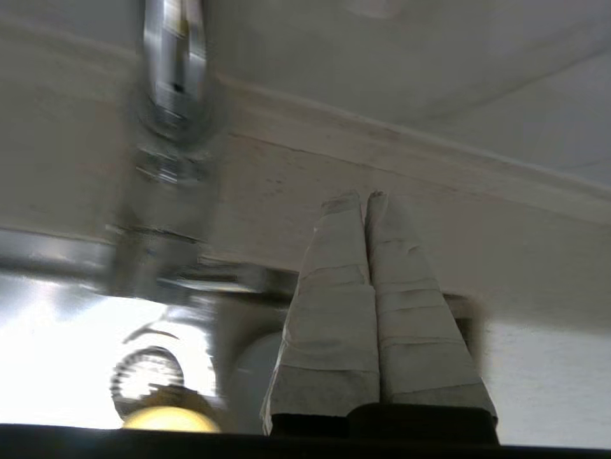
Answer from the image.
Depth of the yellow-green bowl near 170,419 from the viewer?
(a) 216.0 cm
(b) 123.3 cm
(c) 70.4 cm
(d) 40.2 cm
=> d
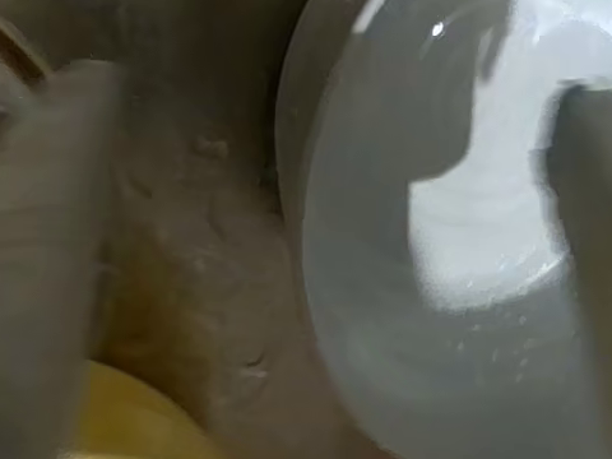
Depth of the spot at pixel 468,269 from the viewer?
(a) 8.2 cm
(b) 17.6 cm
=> b
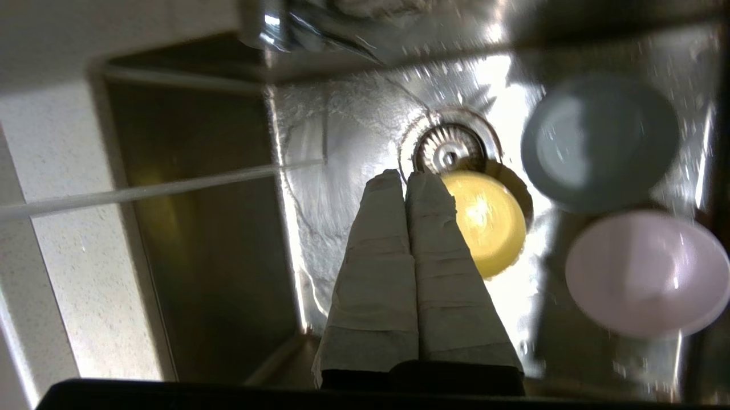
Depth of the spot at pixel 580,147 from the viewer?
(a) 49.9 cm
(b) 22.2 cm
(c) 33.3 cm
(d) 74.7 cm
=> c
